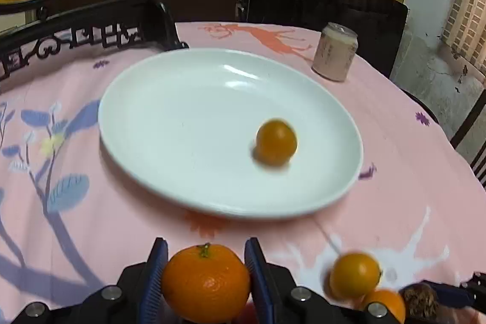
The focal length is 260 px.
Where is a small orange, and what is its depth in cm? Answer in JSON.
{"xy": [276, 142], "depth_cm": 21.2}
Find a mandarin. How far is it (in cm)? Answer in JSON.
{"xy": [205, 283], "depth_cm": 9.6}
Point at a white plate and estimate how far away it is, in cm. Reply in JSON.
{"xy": [162, 129], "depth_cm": 24.8}
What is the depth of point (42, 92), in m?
0.286
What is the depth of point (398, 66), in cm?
118.8
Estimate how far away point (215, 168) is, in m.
0.221
